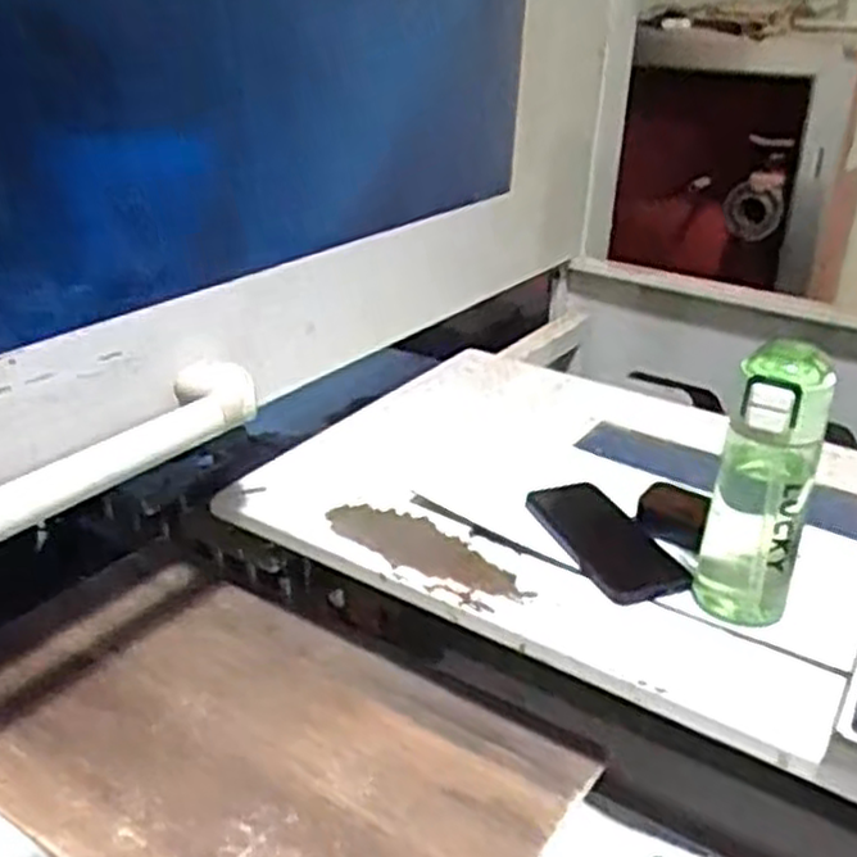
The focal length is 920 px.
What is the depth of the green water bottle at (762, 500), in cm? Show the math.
Opposite edges: (797, 340), (731, 625)
Actual span: about 22.7 cm
Apparent span = sqrt((797 - 731)^2 + (625 - 340)^2) = 293 px
Distance = focal length * actual span / apparent span = 920 * 22.7 / 293 = 71.3 cm
